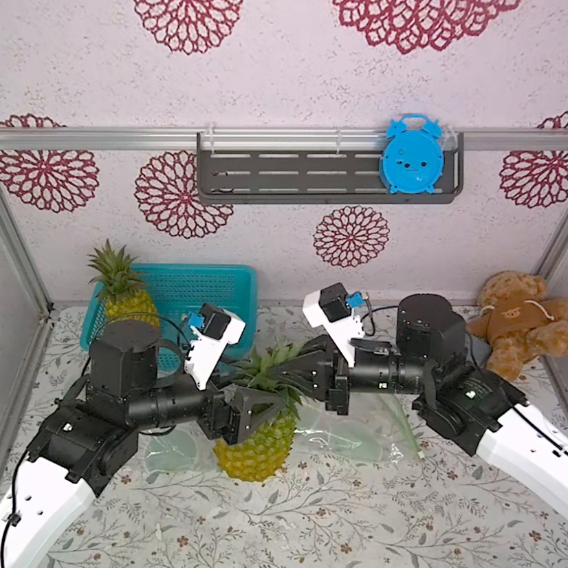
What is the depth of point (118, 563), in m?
0.857
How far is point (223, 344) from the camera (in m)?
0.580
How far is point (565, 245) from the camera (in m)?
1.117
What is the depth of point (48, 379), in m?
1.099
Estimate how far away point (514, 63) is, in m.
0.863
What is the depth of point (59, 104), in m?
0.911
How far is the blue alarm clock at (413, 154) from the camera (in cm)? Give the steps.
Edges: (381, 154), (445, 154)
Real size ≈ 11.2 cm
Apparent size = 445 - 381 = 64 px
Focal length ≈ 510 px
Depth = focal length × real size / apparent size = 510 × 11.2 / 64 = 89.2 cm
